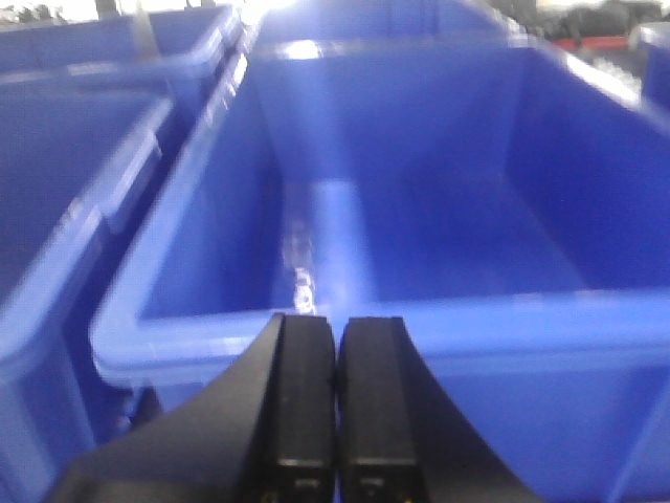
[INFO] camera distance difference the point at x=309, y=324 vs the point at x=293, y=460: 1.7 in.
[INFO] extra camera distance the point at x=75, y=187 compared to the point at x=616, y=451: 11.0 in.
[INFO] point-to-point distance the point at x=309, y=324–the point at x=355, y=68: 20.4 in.
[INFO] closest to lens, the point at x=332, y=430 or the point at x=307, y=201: The point at x=332, y=430.
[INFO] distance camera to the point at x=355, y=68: 23.4 in.
